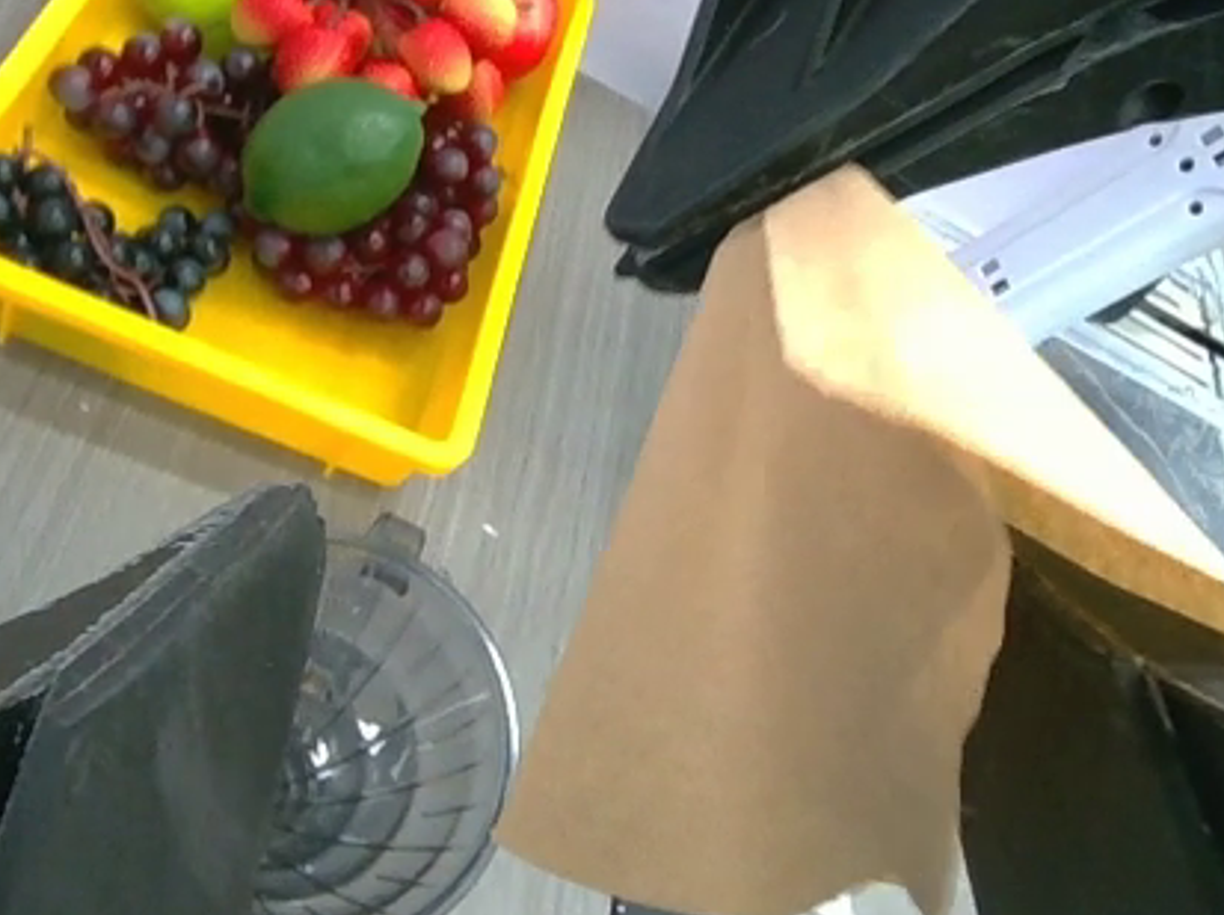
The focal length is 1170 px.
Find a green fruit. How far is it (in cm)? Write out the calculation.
Location: (333, 152)
Edges: (244, 156), (419, 156)
Size in pixels = 419 - 244 = 175 px
Real size ~ 7.7 cm
Depth = focal length * real size / size in pixels = 1170 * 7.7 / 175 = 51.5 cm
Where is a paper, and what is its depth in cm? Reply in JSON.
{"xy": [763, 703], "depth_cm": 13.6}
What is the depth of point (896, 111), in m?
0.17
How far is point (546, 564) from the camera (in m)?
0.59
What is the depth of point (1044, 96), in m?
0.17
